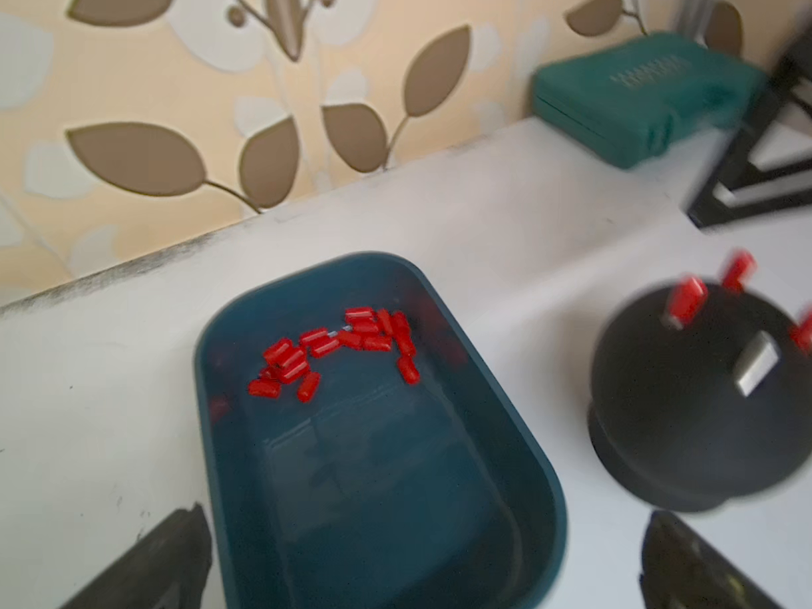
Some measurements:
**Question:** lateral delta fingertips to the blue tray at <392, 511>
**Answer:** That's 2.0 centimetres to the left.

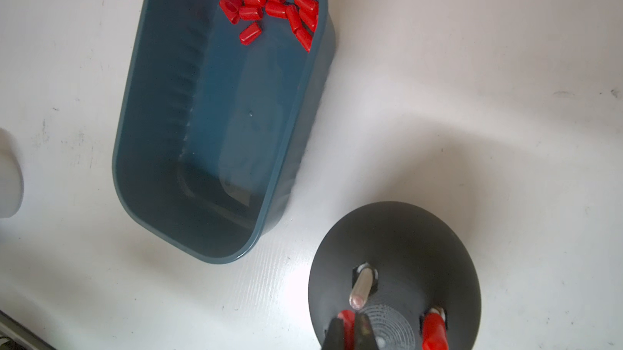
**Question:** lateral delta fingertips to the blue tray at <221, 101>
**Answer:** That's 13.9 centimetres to the left.

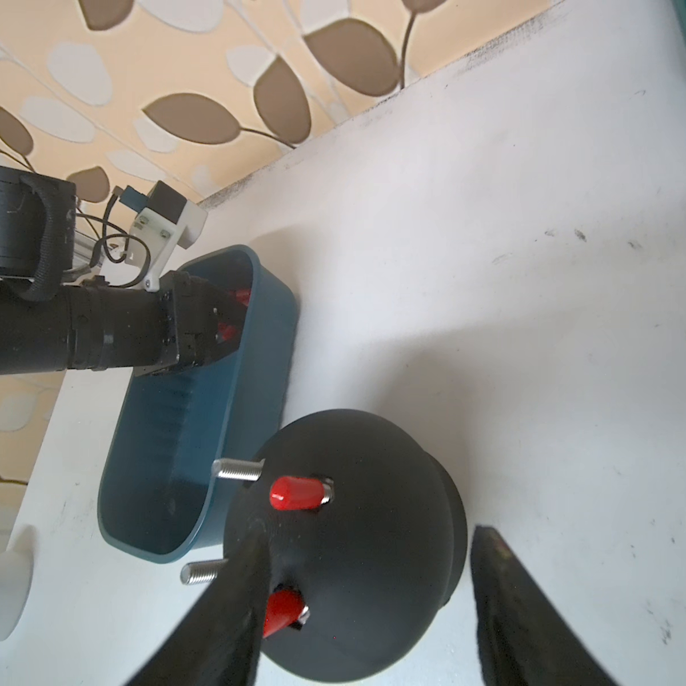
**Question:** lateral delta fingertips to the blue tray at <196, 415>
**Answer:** That's 18.6 centimetres to the left.

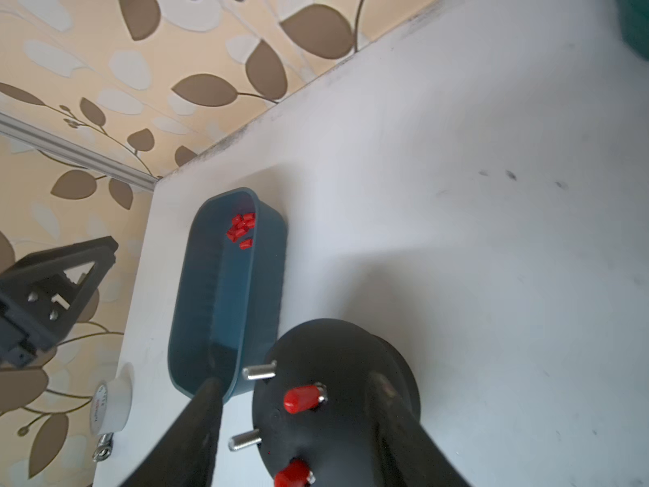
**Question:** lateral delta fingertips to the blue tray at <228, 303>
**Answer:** That's 10.1 centimetres to the left.

